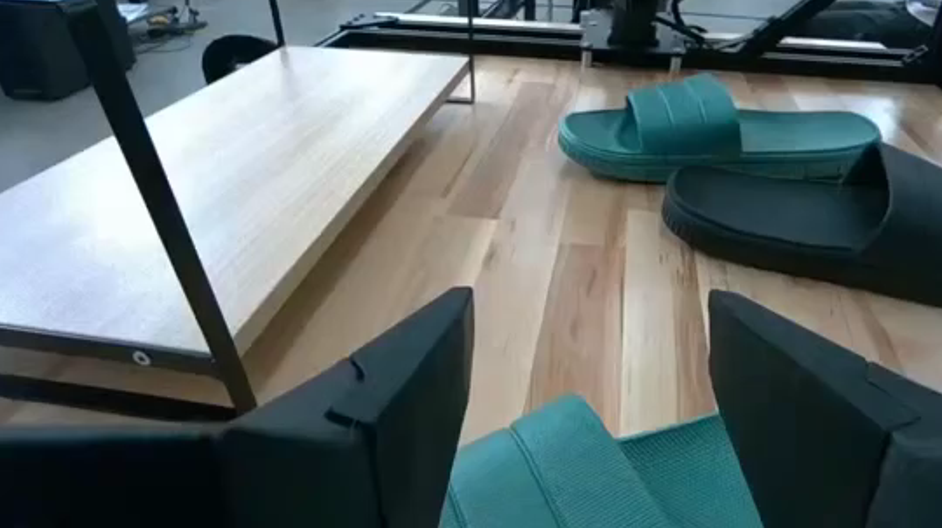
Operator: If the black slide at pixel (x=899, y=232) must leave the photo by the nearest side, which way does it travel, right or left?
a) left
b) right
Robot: b
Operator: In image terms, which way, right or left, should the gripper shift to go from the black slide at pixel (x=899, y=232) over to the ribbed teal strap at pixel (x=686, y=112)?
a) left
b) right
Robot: a
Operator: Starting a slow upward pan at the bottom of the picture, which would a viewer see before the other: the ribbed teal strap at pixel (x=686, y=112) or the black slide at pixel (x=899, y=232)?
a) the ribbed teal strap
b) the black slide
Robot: b
